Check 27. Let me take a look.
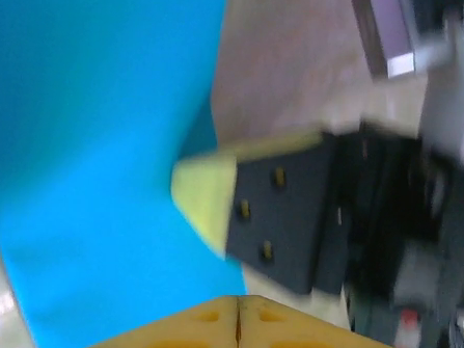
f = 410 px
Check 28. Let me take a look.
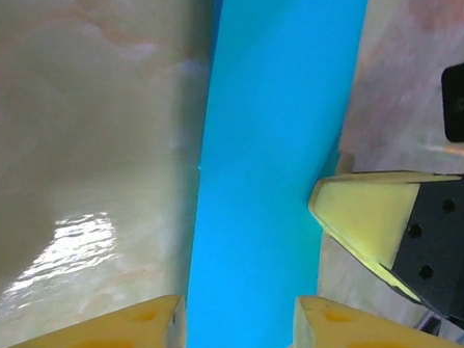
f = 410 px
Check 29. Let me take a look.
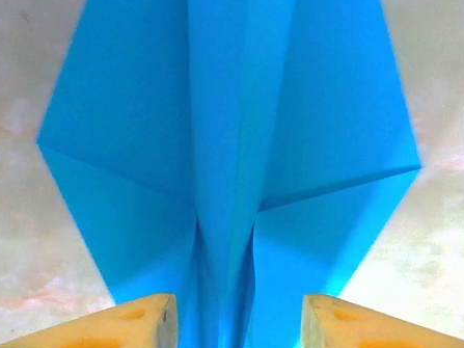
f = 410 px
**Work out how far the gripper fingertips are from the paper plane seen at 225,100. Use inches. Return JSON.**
{"value_in": 2.1}

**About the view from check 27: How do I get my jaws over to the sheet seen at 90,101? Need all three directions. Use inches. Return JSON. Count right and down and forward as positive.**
{"right_in": -2.1, "down_in": -0.8, "forward_in": 2.6}

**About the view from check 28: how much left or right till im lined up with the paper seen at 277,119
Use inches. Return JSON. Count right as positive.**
{"right_in": 0.5}

